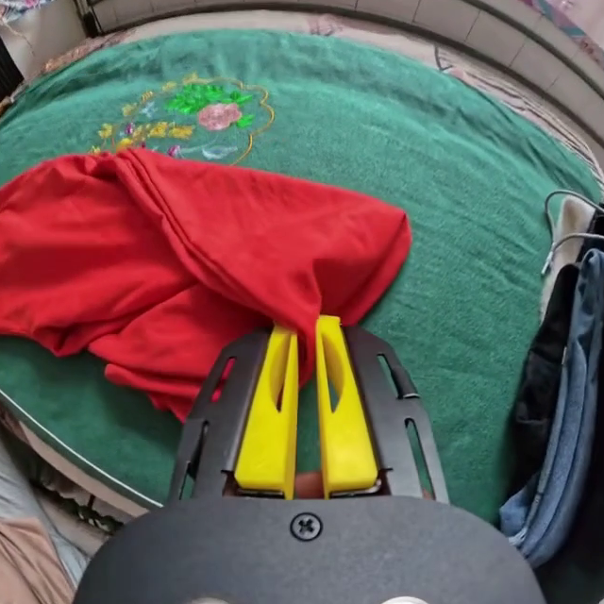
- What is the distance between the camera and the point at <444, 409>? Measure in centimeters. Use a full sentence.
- The camera sees the point at <444, 409> at a depth of 24.2 cm.
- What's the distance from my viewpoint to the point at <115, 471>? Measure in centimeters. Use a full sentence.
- From where the picture was taken, the point at <115, 471> is about 20.9 cm away.
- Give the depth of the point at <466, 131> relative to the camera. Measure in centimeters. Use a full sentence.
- From the viewpoint of this photo, the point at <466, 131> is 38.2 cm away.
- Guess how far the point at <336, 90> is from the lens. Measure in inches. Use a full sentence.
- The z-distance from the camera to the point at <336, 90> is 15.1 in.
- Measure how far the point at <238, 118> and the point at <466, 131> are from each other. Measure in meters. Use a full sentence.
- In the real scene, the point at <238, 118> and the point at <466, 131> are separated by 0.397 m, point to point.
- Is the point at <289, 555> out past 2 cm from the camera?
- yes
